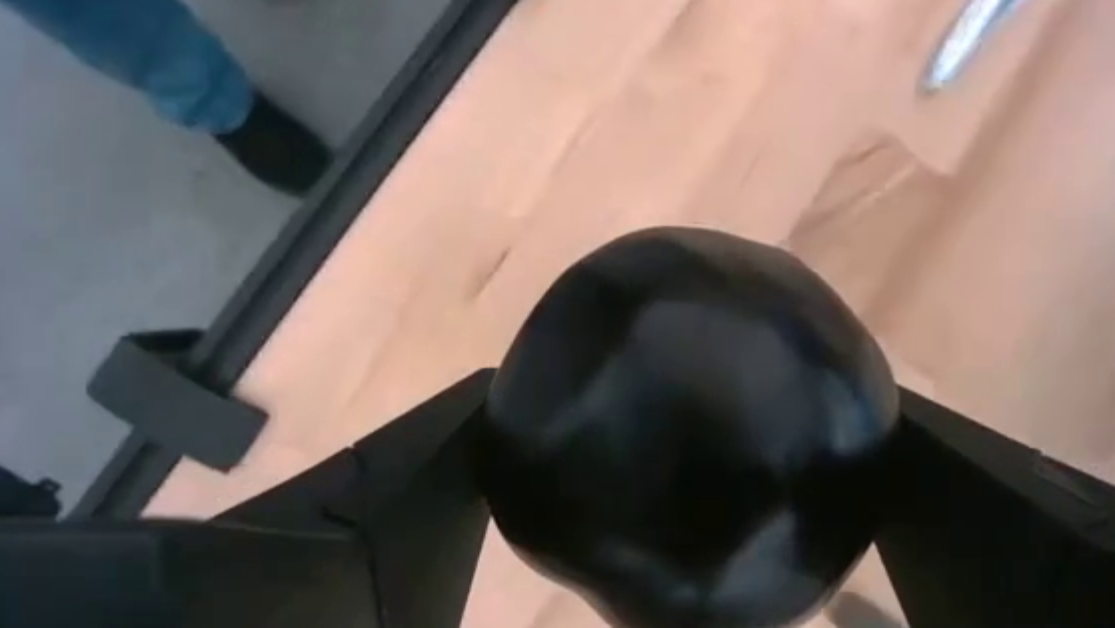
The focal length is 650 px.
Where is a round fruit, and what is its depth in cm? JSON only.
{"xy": [686, 427], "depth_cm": 7.5}
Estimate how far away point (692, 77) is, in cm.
27.4
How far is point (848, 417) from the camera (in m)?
0.08
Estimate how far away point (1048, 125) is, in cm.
29.5
